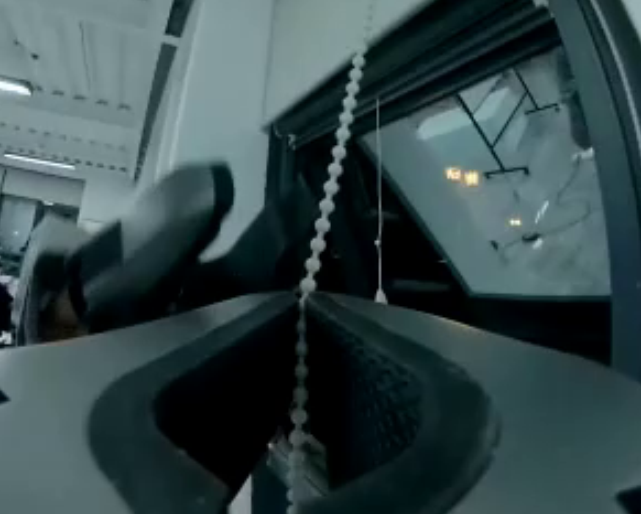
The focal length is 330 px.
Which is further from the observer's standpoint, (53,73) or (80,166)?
(80,166)

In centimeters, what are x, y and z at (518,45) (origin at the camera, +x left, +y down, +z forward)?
(-26.0, -24.4, 32.4)

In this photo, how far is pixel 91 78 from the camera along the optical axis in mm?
2230

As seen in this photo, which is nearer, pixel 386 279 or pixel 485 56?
pixel 485 56

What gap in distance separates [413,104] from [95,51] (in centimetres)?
257.9

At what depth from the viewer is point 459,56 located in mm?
368

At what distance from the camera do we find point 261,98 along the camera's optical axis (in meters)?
0.80

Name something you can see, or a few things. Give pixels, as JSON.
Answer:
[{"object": "bead chain", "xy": [342, 133]}]

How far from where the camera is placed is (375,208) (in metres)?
0.95

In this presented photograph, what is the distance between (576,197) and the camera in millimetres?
2106

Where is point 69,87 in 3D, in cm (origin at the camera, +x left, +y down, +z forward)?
(242.7, -141.5, 238.1)

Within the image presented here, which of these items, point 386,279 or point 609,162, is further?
point 386,279

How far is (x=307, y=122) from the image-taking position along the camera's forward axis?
0.71 m

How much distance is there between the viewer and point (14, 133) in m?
3.65

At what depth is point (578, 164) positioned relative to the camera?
208.5 centimetres

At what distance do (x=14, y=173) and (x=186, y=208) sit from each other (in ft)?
24.66

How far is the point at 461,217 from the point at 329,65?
797mm

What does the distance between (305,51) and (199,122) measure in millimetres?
310
